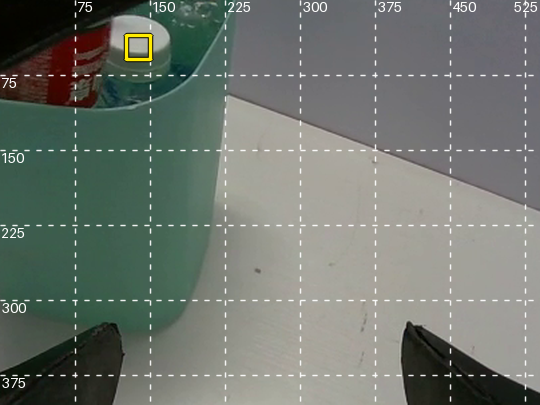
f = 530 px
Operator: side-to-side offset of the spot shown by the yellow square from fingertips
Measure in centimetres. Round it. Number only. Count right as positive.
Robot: -8
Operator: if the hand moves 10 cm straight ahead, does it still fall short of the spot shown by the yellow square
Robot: Yes
